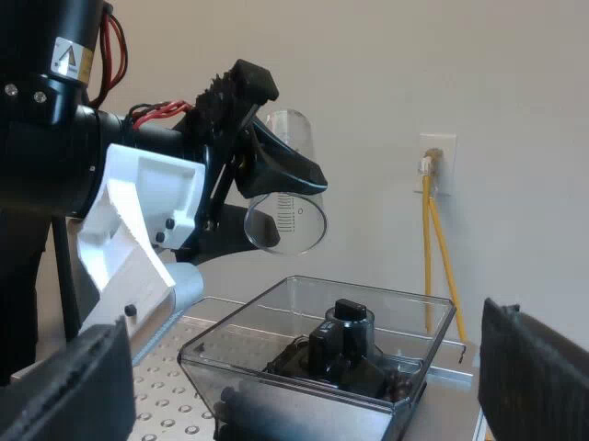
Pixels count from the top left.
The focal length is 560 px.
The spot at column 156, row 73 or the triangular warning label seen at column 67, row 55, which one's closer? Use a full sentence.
Of the triangular warning label seen at column 67, row 55 and the spot at column 156, row 73, the one in front from the camera's view is the triangular warning label seen at column 67, row 55.

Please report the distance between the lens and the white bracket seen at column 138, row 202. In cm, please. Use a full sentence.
The estimated depth of the white bracket seen at column 138, row 202 from the camera is 29.5 cm.

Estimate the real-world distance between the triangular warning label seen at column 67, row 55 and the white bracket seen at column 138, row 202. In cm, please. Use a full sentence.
A straight line from the triangular warning label seen at column 67, row 55 to the white bracket seen at column 138, row 202 would be 7.8 cm long.

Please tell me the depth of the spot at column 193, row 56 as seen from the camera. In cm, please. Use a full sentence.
The distance from the camera to the spot at column 193, row 56 is 123.9 cm.

